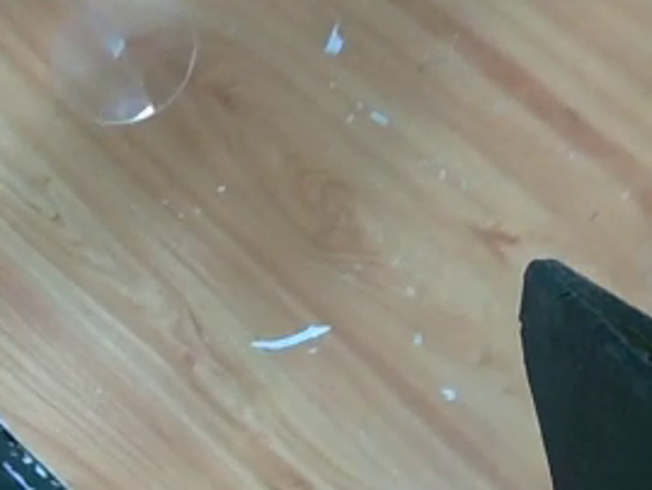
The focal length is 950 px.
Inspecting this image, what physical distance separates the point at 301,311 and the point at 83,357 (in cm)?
9.7

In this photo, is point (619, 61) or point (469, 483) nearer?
point (469, 483)

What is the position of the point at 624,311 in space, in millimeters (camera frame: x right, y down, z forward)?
(38, 8, 122)

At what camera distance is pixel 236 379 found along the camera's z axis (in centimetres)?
41.2

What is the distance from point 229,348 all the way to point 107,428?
6.2cm

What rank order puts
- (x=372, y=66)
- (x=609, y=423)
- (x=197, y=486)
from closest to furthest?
1. (x=609, y=423)
2. (x=197, y=486)
3. (x=372, y=66)

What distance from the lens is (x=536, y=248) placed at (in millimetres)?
423

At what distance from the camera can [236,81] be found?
43.0 cm

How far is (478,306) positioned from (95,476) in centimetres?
18.0

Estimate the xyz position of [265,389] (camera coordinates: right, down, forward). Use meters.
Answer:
(-0.026, 0.061, 0.412)

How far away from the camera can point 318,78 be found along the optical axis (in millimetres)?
431

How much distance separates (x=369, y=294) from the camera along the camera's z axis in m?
0.42

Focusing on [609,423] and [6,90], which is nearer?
[609,423]

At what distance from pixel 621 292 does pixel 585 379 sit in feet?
1.03

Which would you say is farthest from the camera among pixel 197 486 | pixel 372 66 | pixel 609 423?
pixel 372 66

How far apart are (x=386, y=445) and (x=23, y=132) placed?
0.21 m

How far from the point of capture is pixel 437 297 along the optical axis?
41.9 centimetres

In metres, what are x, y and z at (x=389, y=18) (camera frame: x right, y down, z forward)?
(0.029, -0.106, 0.436)

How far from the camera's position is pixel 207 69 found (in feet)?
1.41

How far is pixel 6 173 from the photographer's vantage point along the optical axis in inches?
16.59

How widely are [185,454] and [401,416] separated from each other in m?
0.09

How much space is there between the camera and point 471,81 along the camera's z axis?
43.3 centimetres

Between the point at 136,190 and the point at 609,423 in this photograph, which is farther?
the point at 136,190
